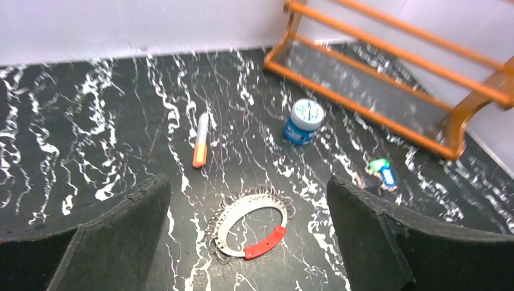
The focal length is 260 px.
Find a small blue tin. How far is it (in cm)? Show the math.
Pixel: (305, 118)
Endpoints: (295, 143), (312, 101)
Apparent size = sqrt((312 - 295)**2 + (143 - 101)**2) = 45 px
Physical size ~ 9.0 cm
Distance = focal length * physical size / apparent size = 260 * 9.0 / 45 = 52.0 cm
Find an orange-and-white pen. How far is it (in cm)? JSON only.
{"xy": [200, 147], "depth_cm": 47.7}
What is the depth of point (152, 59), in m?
0.617
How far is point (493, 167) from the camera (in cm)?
61.0
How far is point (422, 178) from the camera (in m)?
0.551
